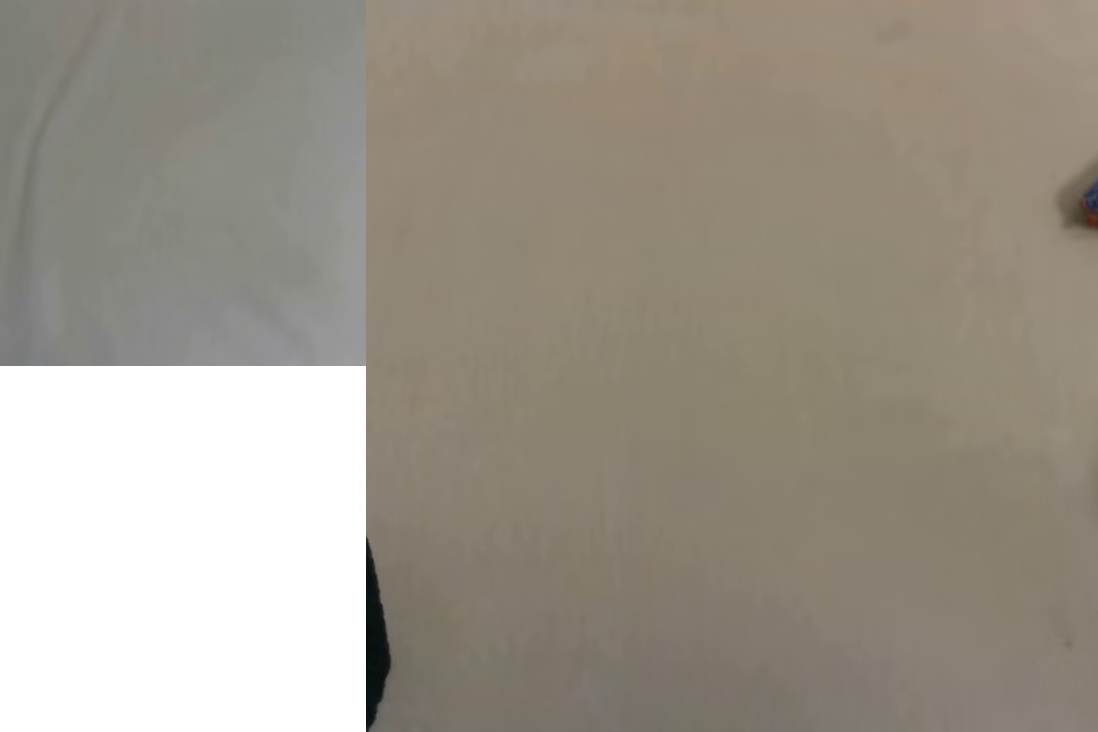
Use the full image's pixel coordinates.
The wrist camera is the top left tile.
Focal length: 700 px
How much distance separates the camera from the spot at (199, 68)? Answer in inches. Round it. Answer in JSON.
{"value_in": 21}
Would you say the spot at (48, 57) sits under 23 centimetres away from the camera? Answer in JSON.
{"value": false}
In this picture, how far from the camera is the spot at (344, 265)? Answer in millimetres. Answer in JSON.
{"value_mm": 431}
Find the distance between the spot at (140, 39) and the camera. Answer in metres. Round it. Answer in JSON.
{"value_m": 0.56}
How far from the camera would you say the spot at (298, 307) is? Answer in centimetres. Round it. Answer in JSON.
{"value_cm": 41}
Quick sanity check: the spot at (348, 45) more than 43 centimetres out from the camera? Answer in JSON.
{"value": true}
